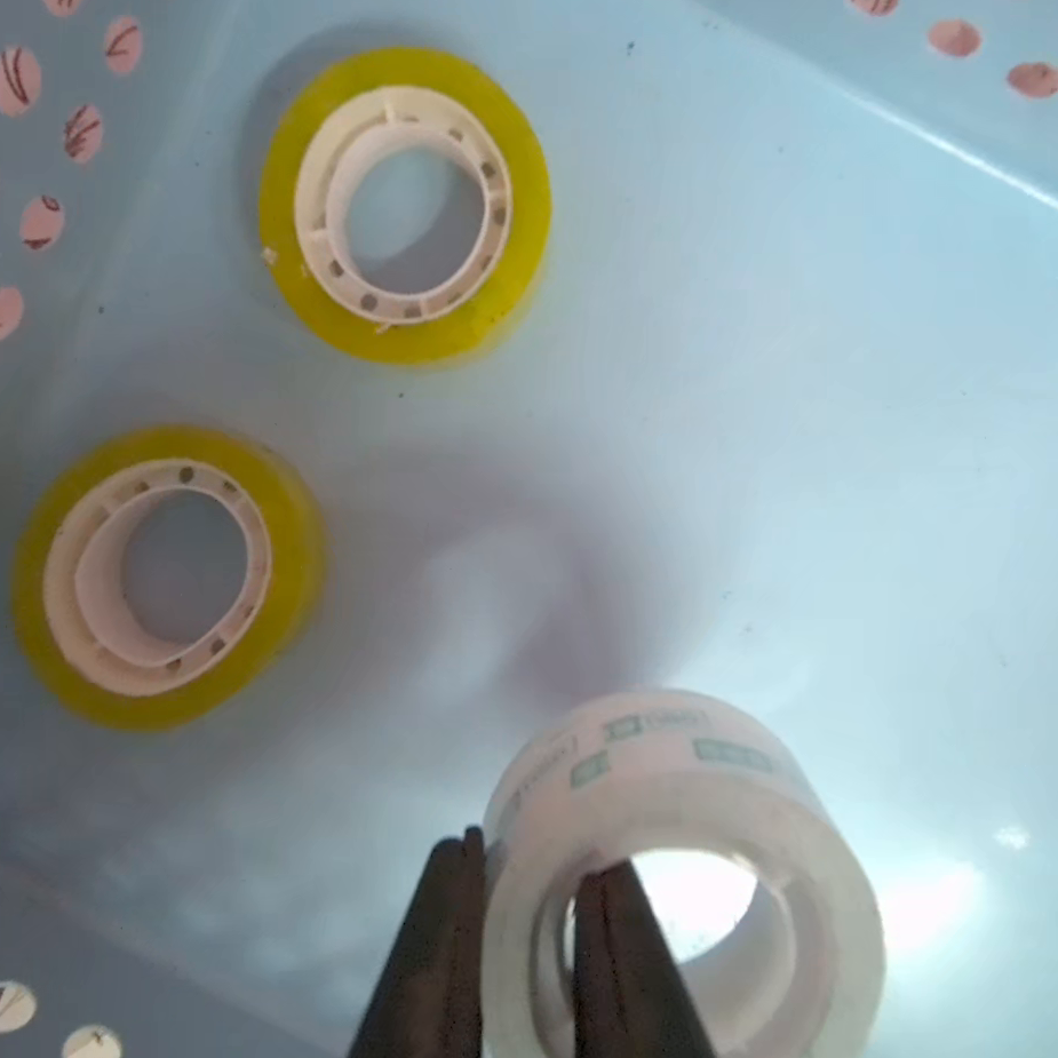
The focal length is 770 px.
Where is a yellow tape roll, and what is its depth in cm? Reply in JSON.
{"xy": [383, 103], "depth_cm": 13.4}
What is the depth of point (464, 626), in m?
0.139
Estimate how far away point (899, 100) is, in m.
0.140
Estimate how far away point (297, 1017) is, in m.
0.137
